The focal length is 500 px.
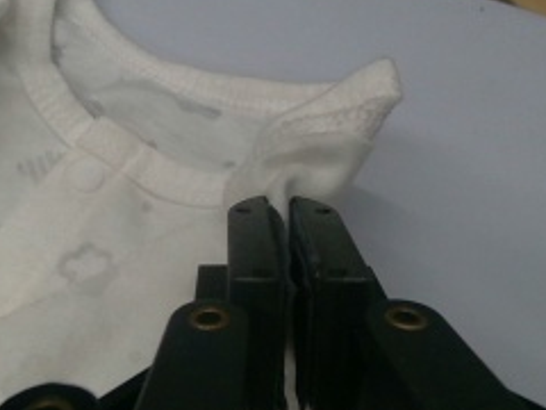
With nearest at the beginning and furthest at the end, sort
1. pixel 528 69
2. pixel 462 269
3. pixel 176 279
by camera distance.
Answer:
pixel 176 279, pixel 462 269, pixel 528 69

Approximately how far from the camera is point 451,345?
6.8 centimetres

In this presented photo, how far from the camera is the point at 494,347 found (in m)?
0.12

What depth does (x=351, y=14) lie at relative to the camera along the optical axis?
176mm

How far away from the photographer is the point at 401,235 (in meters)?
0.13

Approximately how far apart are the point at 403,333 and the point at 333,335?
1.2cm

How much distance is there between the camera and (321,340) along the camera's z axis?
0.254ft

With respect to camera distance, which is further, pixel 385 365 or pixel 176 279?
pixel 176 279

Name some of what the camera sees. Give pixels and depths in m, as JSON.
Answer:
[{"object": "ribbed neckline", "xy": [155, 174], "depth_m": 0.120}]

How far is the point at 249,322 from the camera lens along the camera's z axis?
0.08 meters

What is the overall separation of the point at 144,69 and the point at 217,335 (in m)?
0.11

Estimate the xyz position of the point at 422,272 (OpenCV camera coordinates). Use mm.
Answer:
(37, 17, 127)

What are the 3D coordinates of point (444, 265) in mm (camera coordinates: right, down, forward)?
(43, 15, 129)

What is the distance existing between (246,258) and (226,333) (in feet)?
0.06

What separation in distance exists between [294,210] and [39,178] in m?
0.07

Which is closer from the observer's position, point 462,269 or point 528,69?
point 462,269

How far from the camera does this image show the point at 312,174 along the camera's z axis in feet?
0.41

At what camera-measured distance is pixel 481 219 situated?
137 millimetres
